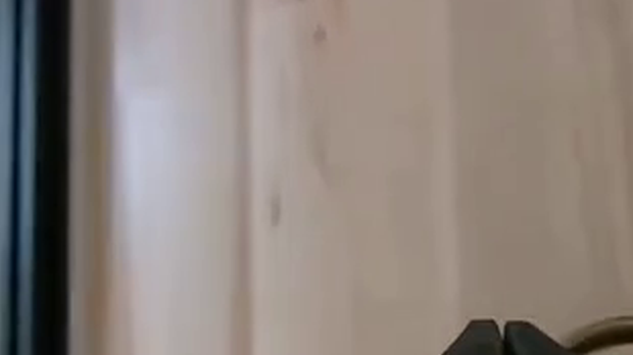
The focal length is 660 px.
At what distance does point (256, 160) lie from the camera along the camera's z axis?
0.930 feet

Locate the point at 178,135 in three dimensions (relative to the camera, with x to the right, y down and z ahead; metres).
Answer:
(-0.057, -0.017, 0.303)

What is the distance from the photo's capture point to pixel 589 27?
22.6 centimetres

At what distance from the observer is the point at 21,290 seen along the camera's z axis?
328 mm

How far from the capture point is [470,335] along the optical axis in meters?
0.092

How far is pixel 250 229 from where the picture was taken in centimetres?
28.0

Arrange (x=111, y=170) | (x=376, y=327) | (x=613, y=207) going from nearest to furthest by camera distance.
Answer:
(x=613, y=207), (x=376, y=327), (x=111, y=170)

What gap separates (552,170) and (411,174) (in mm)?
53

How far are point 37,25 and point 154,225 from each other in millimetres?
115

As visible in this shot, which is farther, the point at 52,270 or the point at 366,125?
the point at 52,270

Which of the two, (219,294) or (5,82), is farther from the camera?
(5,82)

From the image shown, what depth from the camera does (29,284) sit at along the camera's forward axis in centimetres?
32.6

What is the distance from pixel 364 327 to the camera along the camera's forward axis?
252mm

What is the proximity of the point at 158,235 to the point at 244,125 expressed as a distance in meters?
0.062

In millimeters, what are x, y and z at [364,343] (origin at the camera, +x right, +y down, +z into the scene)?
(19, 64, 251)

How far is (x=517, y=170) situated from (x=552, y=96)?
0.029 meters

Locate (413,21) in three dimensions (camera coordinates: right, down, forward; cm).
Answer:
(3.8, -6.0, 25.8)

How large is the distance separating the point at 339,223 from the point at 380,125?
0.041 meters

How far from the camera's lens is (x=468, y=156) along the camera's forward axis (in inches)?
9.47

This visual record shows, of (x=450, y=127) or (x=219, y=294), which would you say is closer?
(x=450, y=127)

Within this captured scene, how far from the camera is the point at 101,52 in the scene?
1.082 feet

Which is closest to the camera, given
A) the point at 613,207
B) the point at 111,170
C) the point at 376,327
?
the point at 613,207

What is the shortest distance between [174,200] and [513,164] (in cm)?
14.7
